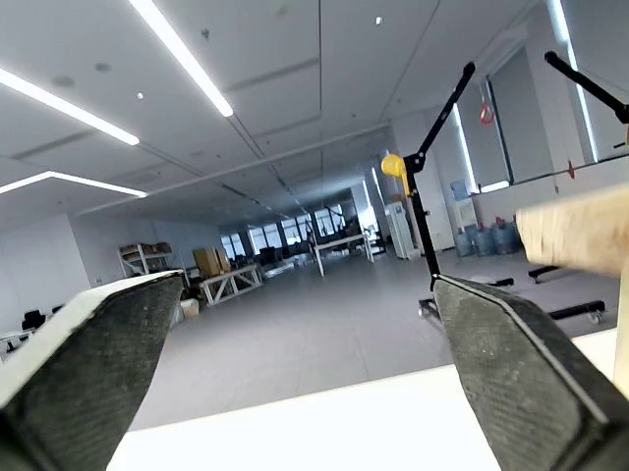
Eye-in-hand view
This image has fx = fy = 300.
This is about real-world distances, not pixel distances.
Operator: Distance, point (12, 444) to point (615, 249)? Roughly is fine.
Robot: 0.17 metres
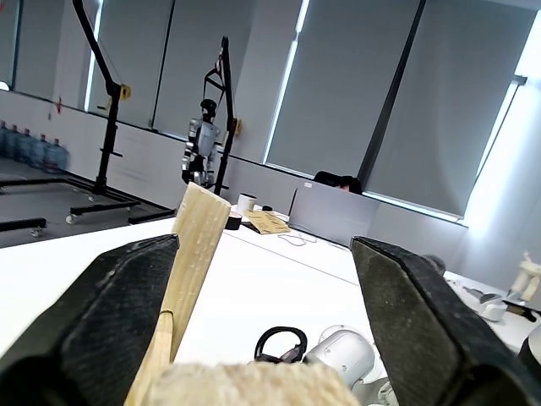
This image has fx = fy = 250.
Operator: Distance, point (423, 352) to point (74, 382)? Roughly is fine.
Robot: 0.07 metres
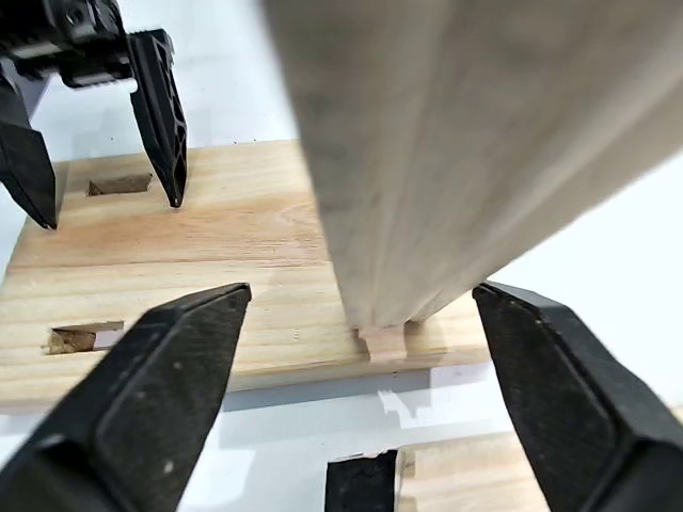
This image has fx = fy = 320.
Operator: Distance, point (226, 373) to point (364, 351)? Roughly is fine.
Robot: 0.08 metres
